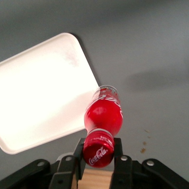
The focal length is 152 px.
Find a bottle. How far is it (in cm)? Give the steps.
Pixel: (102, 114)
Endpoints: (84, 126), (121, 127)
Size in pixels = √((121 − 84)² + (127 − 126)²) = 37 px
Physical size ≈ 4.4 cm
Depth = focal length × physical size / size in pixels = 152 × 4.4 / 37 = 18.1 cm
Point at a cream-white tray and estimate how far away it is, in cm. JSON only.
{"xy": [31, 98], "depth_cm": 43.7}
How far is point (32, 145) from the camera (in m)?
0.49
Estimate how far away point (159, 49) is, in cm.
39.9
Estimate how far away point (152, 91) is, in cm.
43.4
